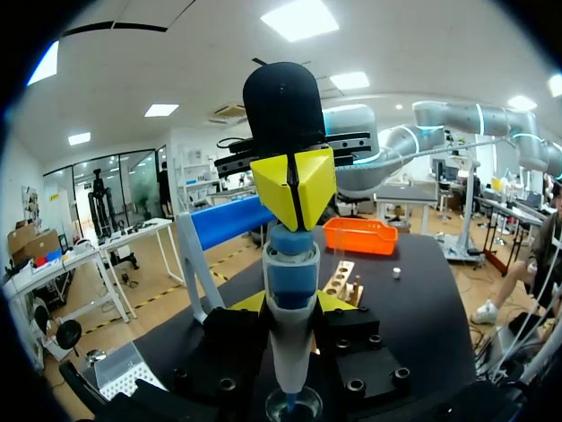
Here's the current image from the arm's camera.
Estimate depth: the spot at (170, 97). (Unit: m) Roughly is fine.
approximately 2.51 m

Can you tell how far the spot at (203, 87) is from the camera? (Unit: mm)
approximately 2497 mm

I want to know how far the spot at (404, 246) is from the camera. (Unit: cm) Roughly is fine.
approximately 66 cm

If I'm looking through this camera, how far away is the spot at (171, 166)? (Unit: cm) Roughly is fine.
approximately 434 cm

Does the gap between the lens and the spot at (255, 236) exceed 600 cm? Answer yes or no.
no

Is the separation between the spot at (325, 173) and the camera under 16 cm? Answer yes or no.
yes

